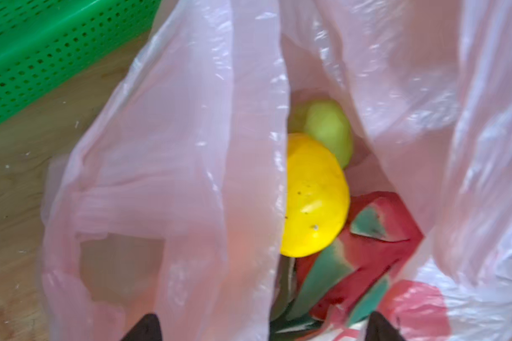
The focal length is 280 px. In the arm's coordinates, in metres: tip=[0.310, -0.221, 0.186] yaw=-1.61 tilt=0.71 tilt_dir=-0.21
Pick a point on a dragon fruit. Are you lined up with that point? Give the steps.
Dragon fruit: pixel (366, 256)
Spot straight below the gripper: (232, 271)
Gap right in the image ~ 0.087 m
Gap up in the image ~ 0.016 m
Image right, in the arm's axes = (cos(yaw), sin(yaw)) = (cos(-1.61), sin(-1.61)) = (-0.039, -0.999)
Image up, in the arm's axes = (-sin(yaw), cos(yaw)) = (0.999, -0.039)
Move = gap right * image right + gap up * image up = 0.087 * (-0.039, -0.999) + 0.016 * (0.999, -0.039) = (0.013, -0.088) m
Goal = tip + move = (0.310, -0.221) + (0.013, -0.088) = (0.323, -0.309) m
Distance to move = sqrt(0.013**2 + (-0.088)**2) = 0.089 m
Lined up (within 0.02 m)? 0.089 >= 0.02, so no
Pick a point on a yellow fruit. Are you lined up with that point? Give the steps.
Yellow fruit: pixel (314, 194)
Spot straight below the gripper: (232, 271)
Gap right in the image ~ 0.042 m
Gap up in the image ~ 0.052 m
Image right, in the arm's axes = (cos(yaw), sin(yaw)) = (cos(-1.61), sin(-1.61)) = (-0.039, -0.999)
Image up, in the arm's axes = (-sin(yaw), cos(yaw)) = (0.999, -0.039)
Move = gap right * image right + gap up * image up = 0.042 * (-0.039, -0.999) + 0.052 * (0.999, -0.039) = (0.050, -0.044) m
Goal = tip + move = (0.310, -0.221) + (0.050, -0.044) = (0.360, -0.265) m
Distance to move = sqrt(0.050**2 + (-0.044)**2) = 0.067 m
Lined up (within 0.02 m)? 0.067 >= 0.02, so no
